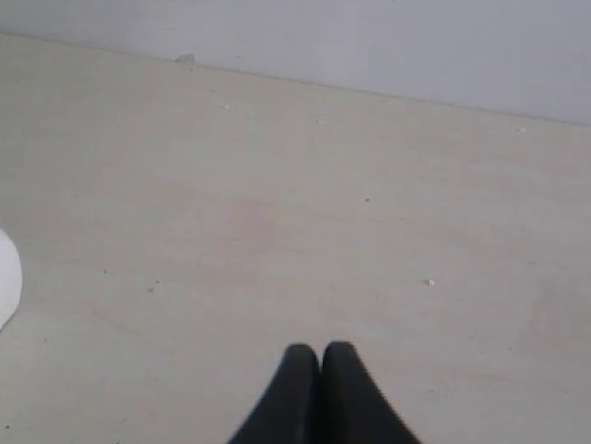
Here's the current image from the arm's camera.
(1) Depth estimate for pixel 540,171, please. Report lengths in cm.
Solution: Approximately 57.9 centimeters.
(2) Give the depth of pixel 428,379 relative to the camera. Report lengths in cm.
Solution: Approximately 35.9 centimeters.
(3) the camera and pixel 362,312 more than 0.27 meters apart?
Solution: Yes.
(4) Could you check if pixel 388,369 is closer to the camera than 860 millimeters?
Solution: Yes.
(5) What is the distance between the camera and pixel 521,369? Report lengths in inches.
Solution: Approximately 14.6 inches.
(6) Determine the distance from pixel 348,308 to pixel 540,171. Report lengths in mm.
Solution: Approximately 283 millimeters.
